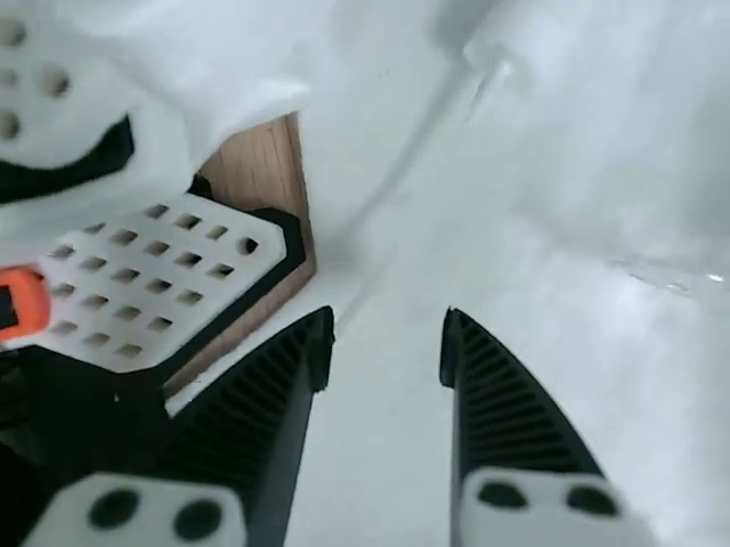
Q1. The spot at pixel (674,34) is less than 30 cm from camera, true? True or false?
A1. true

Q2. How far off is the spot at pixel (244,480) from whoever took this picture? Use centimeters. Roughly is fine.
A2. Estimated at 8 cm.

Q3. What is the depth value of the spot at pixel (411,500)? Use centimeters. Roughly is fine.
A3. The spot at pixel (411,500) sits about 16 cm away.

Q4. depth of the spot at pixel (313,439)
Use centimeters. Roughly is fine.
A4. Around 16 cm.

